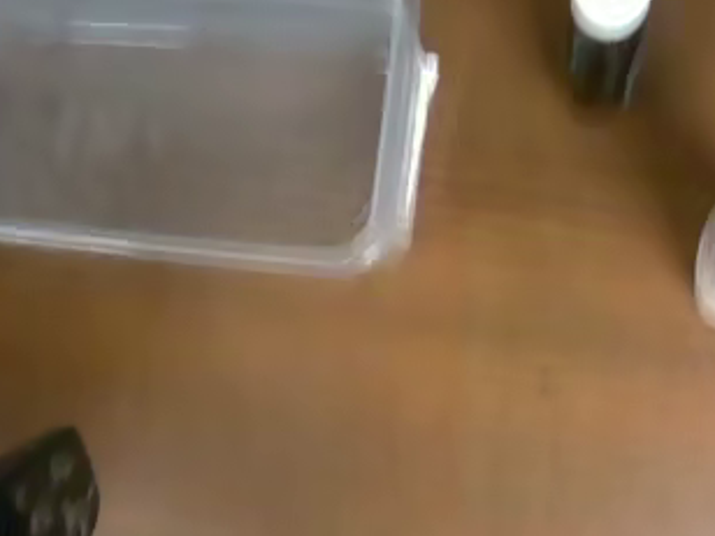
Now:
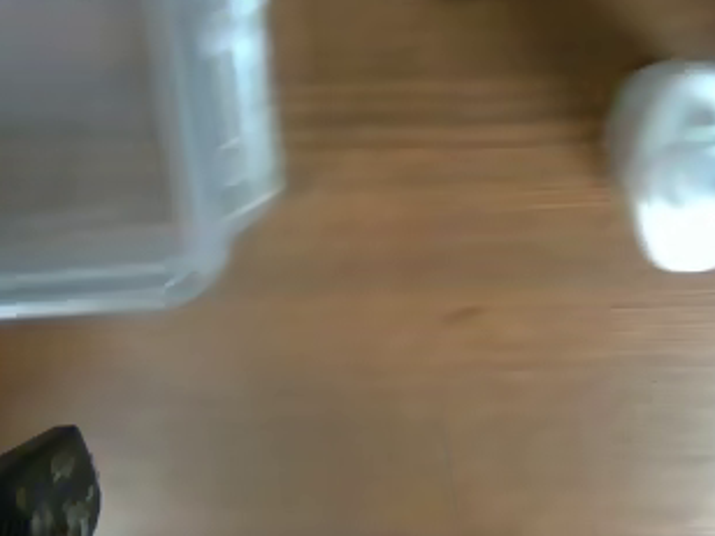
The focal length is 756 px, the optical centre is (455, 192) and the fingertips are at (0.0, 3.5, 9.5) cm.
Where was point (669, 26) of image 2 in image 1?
out of view
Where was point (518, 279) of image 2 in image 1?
[598, 361]
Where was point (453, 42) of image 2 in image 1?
[578, 157]
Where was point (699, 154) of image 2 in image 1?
out of view
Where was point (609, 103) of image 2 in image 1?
[700, 224]
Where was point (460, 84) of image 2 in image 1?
[579, 190]
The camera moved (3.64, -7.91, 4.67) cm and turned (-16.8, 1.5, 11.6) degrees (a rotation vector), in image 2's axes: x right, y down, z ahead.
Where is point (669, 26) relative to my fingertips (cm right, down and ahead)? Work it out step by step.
Match in image 1: out of view, so can't triangulate
Estimated depth: about 30.1 cm
Right of the camera = (x - centre x) * depth / focal length = (669 - 455) * 30.1 / 756 = 8.5 cm
Down from the camera = (y - centre y) * depth / focal length = (26 - 192) * 30.1 / 756 = -6.6 cm
From the fingertips = (right, down, depth) - fingertips = (8.5, -6.6, 30.1) - (0.0, 3.5, 9.5) = (8.5, -10.1, 20.6) cm
Between the fingers? no
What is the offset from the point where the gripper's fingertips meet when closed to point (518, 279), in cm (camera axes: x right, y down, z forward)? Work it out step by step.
Match in image 1: (598, 361)
Lens distortion: small
With the camera's turn undone = (598, 361) rotated by (16.8, -1.5, -11.6) degrees = (584, 108)
Parallax in y = 108 - 279 = -171 px
Pixels from centre = 108 - 192 = -84 px
Depth = (focal length * move down - pixels from centre * move ahead) / parallax = (756 * (-7.91) - (-84) * 4.67) / (-171) = (-5979.96 - (-392.28)) / (-171) = -5587.68 / (-171) = 32.7 cm
Right of the camera = (x - centre x) * depth / focal length = (518 - 455) * 32.7 / 756 = 2.7 cm
Down from the camera = (y - centre y) * depth / focal length = (279 - 192) * 32.7 / 756 = 3.8 cm
From the fingertips = (right, down, depth) - fingertips = (2.7, 3.8, 32.7) - (0.0, 3.5, 9.5) = (2.7, 0.3, 23.2) cm
Between the fingers? no
